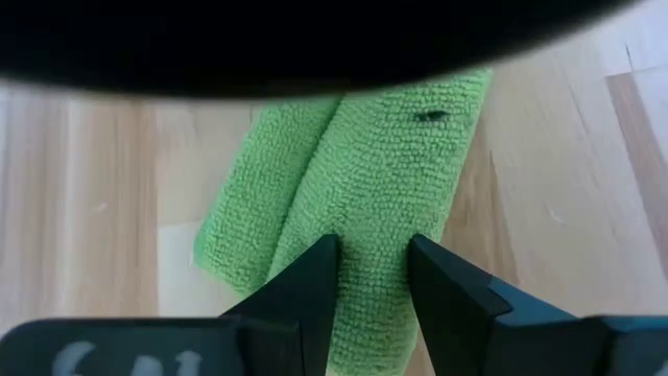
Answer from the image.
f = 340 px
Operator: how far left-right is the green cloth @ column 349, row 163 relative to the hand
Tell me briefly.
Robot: About 0.6cm to the left, I think.
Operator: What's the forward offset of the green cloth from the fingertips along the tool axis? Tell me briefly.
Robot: 1.3cm from the fingertips.
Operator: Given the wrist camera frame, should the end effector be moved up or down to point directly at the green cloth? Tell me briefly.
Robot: Up, in its own frame.
